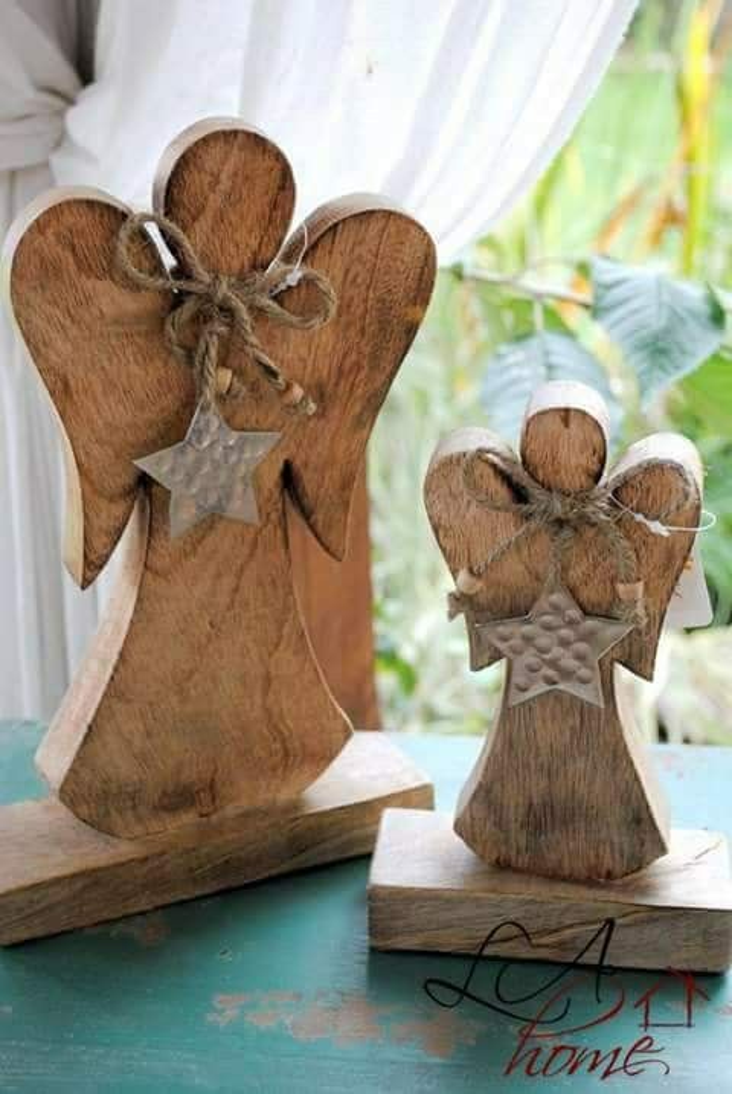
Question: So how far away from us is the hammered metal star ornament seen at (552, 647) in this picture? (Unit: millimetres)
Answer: 836 mm

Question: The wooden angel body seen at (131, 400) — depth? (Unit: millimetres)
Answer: 836 mm

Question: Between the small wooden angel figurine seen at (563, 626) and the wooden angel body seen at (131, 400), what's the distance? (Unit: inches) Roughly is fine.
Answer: 7 in

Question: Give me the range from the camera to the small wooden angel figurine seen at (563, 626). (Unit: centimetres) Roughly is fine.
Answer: 83 cm

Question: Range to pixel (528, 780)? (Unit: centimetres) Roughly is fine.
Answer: 86 cm

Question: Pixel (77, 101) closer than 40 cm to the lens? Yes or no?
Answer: no

